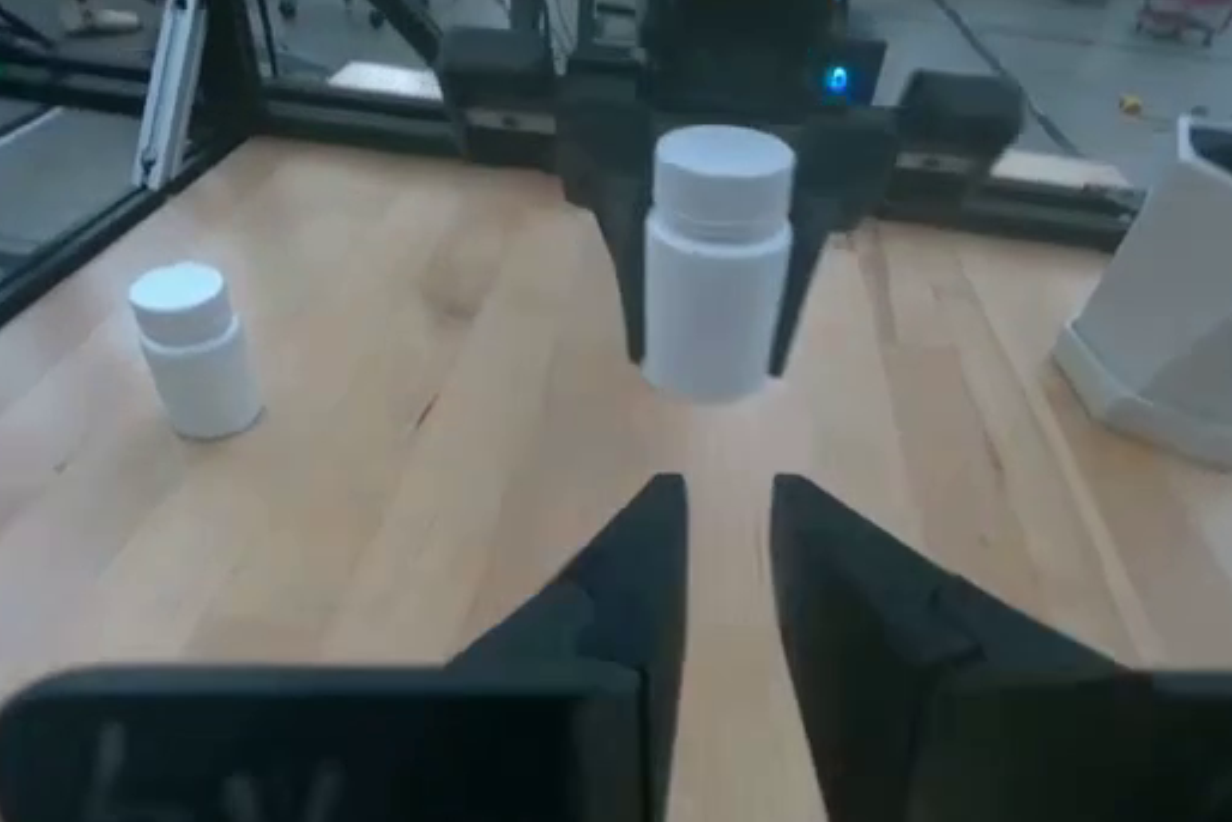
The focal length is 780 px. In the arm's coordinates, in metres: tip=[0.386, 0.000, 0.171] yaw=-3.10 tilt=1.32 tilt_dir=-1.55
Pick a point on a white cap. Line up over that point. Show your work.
White cap: pixel (720, 164)
Going straight down, the gripper lands: below the picture
Error right in the picture ~ 0.005 m
Error up in the picture ~ 0.112 m
Picture right, in the arm's axes = (cos(yaw), sin(yaw)) = (cos(-3.10), sin(-3.10)) = (-0.999, -0.042)
Picture up, in the arm's axes = (-sin(yaw), cos(yaw)) = (0.042, -0.999)
Move = error right * picture right + error up * picture up = 0.005 * (-0.999, -0.042) + 0.112 * (0.042, -0.999) = (0.000, -0.112) m
Goal = tip + move = (0.386, 0.000) + (0.000, -0.112) = (0.386, -0.112) m
Length of the move = sqrt(0.000**2 + (-0.112)**2) = 0.112 m
Lined up before moving (within 0.02 m)? 0.112 >= 0.02, so no
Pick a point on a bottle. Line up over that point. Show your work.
Bottle: pixel (715, 224)
Going straight down, the gripper lands: below the picture
Error right in the picture ~ 0.004 m
Error up in the picture ~ 0.107 m
Picture right, in the arm's axes = (cos(yaw), sin(yaw)) = (cos(-3.10), sin(-3.10)) = (-0.999, -0.042)
Picture up, in the arm's axes = (-sin(yaw), cos(yaw)) = (0.042, -0.999)
Move = error right * picture right + error up * picture up = 0.004 * (-0.999, -0.042) + 0.107 * (0.042, -0.999) = (0.000, -0.107) m
Goal = tip + move = (0.386, 0.000) + (0.000, -0.107) = (0.386, -0.107) m
Length of the move = sqrt(0.000**2 + (-0.107)**2) = 0.107 m
Lined up before moving (within 0.02 m)? 0.107 >= 0.02, so no
